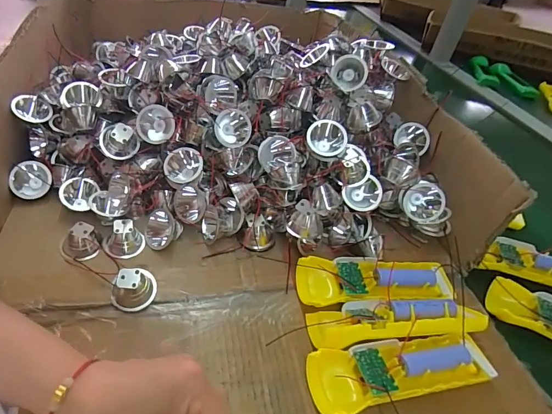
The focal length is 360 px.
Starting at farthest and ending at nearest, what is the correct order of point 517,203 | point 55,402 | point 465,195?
point 465,195, point 517,203, point 55,402

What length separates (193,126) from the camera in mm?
386

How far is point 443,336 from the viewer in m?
0.351

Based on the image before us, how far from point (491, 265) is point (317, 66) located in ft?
0.994

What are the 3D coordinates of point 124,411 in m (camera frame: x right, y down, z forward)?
(-0.088, 0.117, 0.206)

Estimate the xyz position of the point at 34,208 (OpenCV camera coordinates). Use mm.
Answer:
(-270, 2, 376)

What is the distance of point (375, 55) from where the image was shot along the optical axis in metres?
0.451

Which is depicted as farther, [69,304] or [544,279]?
[544,279]

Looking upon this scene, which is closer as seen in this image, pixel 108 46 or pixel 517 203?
pixel 517 203

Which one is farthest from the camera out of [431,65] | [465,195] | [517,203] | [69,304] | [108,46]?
[431,65]

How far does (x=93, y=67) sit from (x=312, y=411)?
42.4 cm

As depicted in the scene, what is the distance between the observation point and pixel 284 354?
0.338 m

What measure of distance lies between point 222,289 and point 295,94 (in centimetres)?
23.3

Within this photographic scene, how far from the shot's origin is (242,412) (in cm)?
30.1

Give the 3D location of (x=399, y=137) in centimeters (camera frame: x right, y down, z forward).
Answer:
(14.7, -8.5, 46.0)

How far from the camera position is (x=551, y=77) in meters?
0.820

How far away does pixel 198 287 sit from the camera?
14.28 inches

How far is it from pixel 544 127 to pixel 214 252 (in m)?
0.646

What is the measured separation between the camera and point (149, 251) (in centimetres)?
37.8

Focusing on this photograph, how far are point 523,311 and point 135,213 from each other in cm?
41.2

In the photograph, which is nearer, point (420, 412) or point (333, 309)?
point (420, 412)

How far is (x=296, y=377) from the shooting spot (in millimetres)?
326

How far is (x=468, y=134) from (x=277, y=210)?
0.218 m
